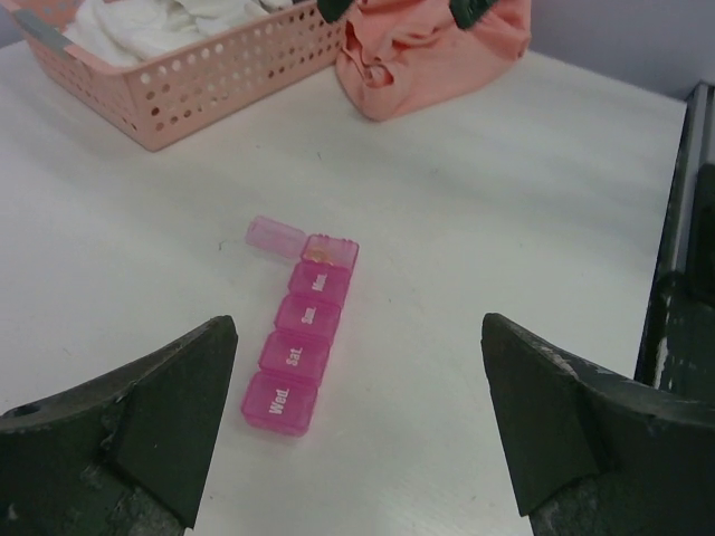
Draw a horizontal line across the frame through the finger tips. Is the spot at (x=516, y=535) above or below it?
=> below
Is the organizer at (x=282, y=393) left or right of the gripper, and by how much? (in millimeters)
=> left 44
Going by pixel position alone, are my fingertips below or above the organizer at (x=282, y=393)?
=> above
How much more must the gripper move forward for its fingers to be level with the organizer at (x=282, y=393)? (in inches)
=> 0.8
